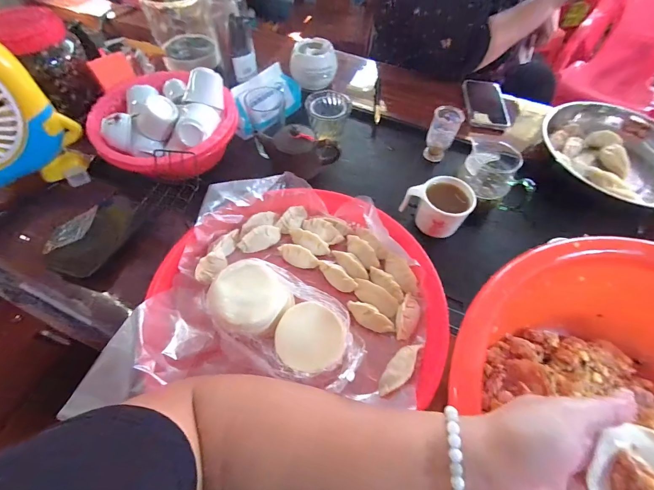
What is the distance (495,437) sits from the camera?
193 mm

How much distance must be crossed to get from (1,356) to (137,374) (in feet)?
2.056

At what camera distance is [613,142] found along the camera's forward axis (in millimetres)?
600

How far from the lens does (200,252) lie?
44.8 cm

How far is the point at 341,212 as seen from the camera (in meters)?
0.502

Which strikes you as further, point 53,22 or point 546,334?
point 53,22

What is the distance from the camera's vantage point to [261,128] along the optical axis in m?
0.618

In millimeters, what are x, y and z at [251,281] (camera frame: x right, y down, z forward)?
(-85, 41, 354)

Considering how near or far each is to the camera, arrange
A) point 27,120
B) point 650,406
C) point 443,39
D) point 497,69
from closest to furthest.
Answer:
point 650,406 < point 27,120 < point 443,39 < point 497,69

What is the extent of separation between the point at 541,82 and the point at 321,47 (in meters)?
0.812

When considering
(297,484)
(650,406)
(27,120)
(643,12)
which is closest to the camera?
(297,484)

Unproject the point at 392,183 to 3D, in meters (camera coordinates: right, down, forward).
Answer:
(0.133, -0.125, 0.644)

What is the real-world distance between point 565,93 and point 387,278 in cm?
184.9

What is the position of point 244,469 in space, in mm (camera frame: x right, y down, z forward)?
(-57, 155, 218)

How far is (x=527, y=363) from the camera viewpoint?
1.133ft

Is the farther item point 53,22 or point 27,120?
point 53,22

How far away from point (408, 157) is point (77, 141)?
588mm

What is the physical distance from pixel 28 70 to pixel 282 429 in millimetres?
609

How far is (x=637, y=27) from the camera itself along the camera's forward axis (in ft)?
4.483

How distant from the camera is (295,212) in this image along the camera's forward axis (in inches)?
19.03

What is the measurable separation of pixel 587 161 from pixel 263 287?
0.663 metres

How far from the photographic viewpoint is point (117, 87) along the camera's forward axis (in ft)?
1.822
